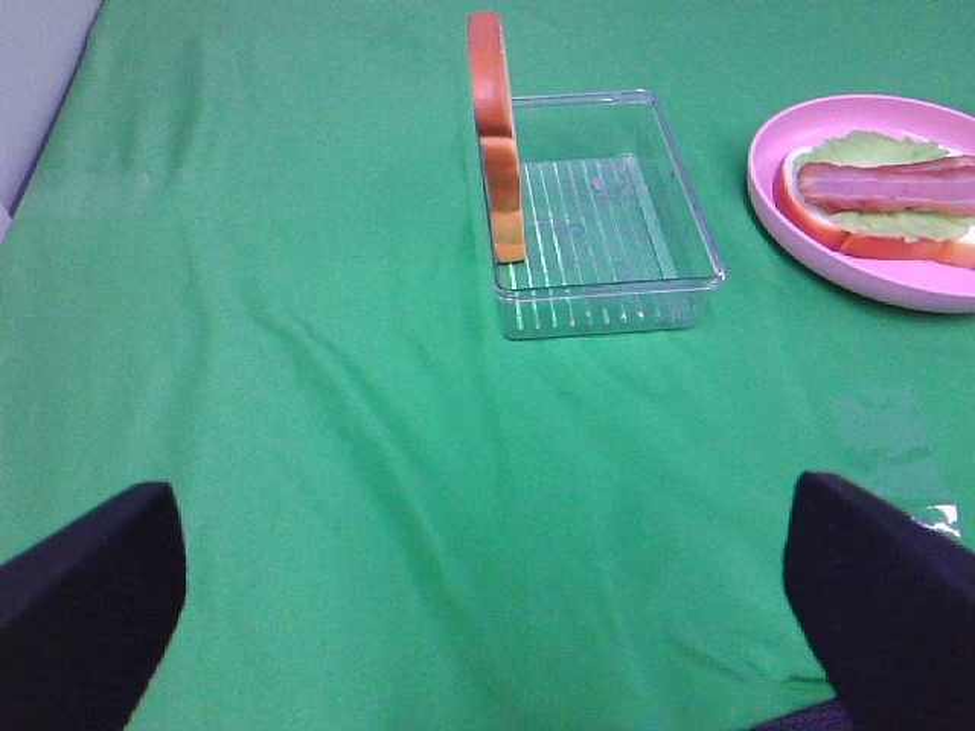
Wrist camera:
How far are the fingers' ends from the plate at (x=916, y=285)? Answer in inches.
16.2
